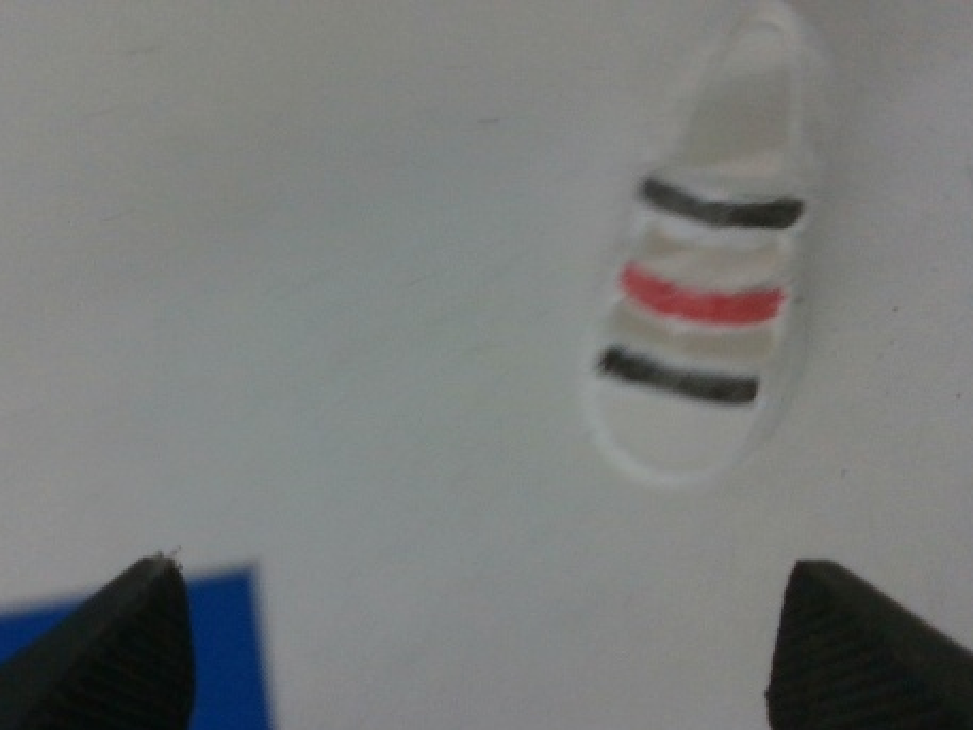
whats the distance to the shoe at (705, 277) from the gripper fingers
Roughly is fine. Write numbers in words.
Sixteen centimetres.
